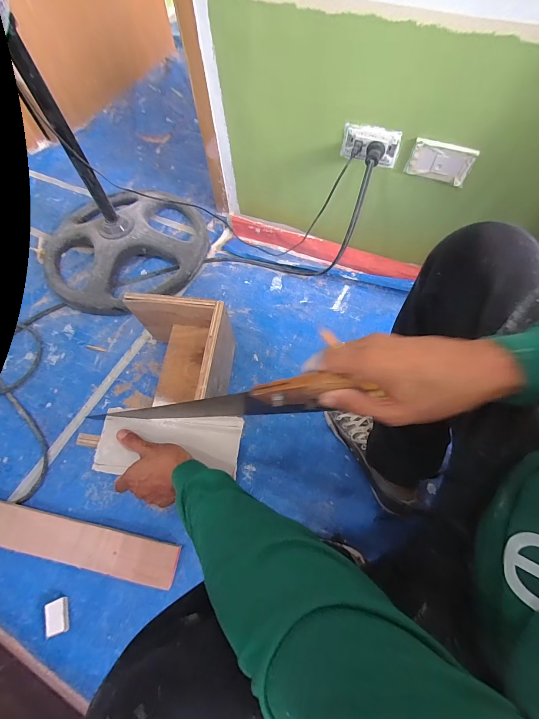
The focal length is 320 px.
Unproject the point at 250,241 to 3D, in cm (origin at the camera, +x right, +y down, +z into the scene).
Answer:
(-5.8, -36.4, 99.6)

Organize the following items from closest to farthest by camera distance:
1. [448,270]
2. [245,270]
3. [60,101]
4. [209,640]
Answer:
[209,640] < [448,270] < [245,270] < [60,101]

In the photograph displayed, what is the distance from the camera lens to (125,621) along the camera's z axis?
0.583m

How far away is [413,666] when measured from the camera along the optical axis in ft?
0.519

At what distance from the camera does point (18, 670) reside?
1.745ft

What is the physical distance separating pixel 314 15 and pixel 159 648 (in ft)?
2.882

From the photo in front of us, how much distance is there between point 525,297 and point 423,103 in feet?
1.487

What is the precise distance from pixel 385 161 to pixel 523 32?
26.5 cm

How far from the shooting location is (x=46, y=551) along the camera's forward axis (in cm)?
62.4

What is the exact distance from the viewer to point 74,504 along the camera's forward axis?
0.678m

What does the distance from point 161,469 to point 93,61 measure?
160.0 cm

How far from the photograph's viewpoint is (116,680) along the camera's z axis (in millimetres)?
230

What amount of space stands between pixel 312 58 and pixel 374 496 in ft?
2.783

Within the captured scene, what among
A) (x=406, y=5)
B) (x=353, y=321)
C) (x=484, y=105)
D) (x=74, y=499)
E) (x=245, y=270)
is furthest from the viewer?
(x=245, y=270)

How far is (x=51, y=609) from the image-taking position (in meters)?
0.585

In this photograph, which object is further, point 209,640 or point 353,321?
point 353,321

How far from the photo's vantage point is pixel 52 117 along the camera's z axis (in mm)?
646

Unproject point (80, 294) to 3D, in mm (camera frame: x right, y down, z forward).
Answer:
(-495, -170, 849)

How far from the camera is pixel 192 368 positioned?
0.689m

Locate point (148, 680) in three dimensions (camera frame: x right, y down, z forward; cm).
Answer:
(-8.2, 21.8, 22.1)

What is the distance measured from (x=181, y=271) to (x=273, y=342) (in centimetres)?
32.4

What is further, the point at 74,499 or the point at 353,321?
the point at 353,321

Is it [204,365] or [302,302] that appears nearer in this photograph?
[204,365]
